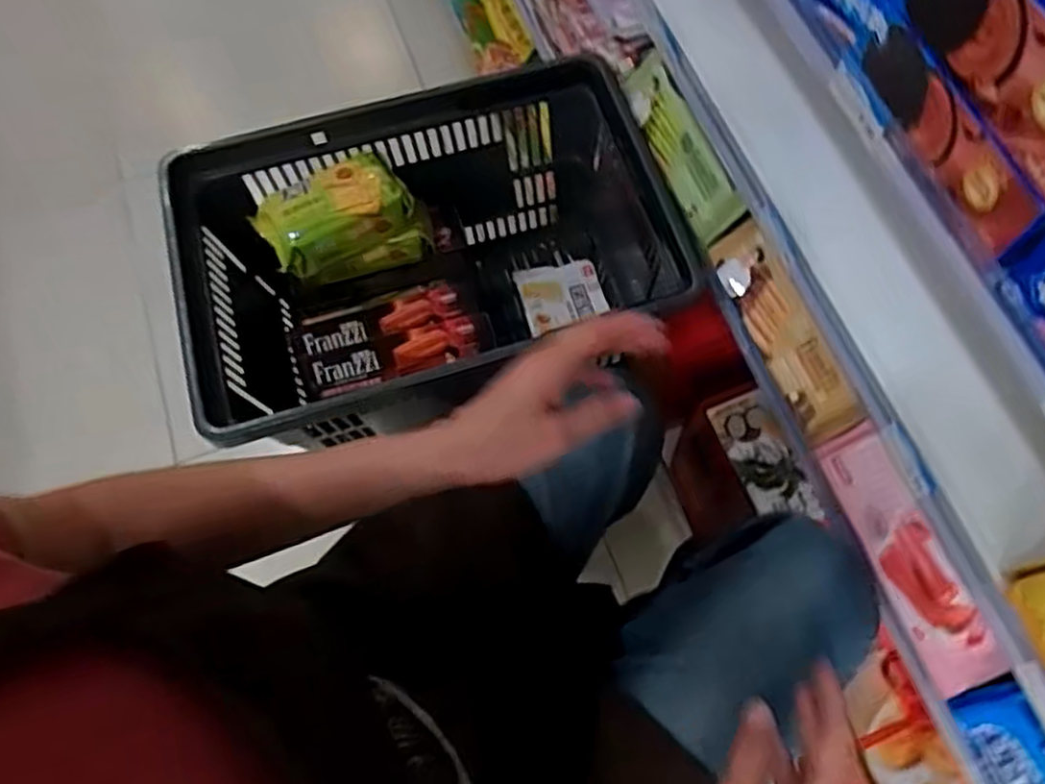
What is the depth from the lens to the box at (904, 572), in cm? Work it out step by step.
Edges: (838, 437), (978, 686)
True size across the line of sight ≈ 23.0 cm
Apparent size = √((978 − 838)² + (686 − 437)²) = 286 px
Focal length ≈ 740 px
Distance = focal length × true size ÷ apparent size = 740 × 23.0 ÷ 286 = 59.5 cm
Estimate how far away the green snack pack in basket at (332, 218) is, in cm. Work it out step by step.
Edges: (281, 268), (417, 200)
True size across the line of sight ≈ 16.2 cm
Apparent size = √((417 − 281)² + (268 − 200)²) = 152 px
Distance = focal length × true size ÷ apparent size = 740 × 16.2 ÷ 152 = 78.9 cm
